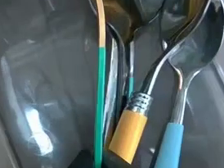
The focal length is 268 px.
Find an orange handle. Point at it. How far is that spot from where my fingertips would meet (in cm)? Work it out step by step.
Where the fingertips would meet: pixel (101, 165), depth: about 10.9 cm
Orange handle: pixel (126, 133), depth: about 11.9 cm
Ahead = object depth - fingertip depth = 11.9 - 10.9 = 1.0 cm
Right of the fingertips: about 1.2 cm
Down from the fingertips: about -1.3 cm
Distance = sqrt(ahead^2 + right^2 + down^2) = sqrt(1.0^2 + 1.2^2 + (-1.3)^2) = 2.0 cm
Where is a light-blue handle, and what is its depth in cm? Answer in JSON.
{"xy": [168, 150], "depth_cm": 12.7}
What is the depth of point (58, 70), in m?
0.15
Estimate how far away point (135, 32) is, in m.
0.14
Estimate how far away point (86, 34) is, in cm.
14.8
